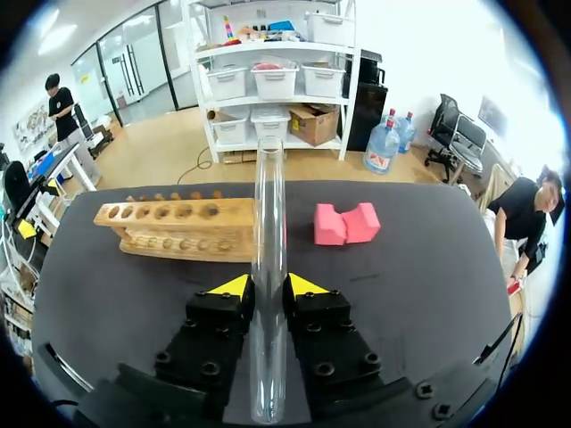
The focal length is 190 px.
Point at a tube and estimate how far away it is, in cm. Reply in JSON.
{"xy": [268, 330], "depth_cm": 9.2}
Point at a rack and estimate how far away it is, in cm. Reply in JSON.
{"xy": [340, 55], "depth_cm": 121.1}
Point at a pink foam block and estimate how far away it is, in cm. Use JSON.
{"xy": [361, 222], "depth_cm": 23.2}
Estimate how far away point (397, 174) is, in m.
1.480
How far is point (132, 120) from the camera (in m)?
2.934
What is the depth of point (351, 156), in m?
1.645
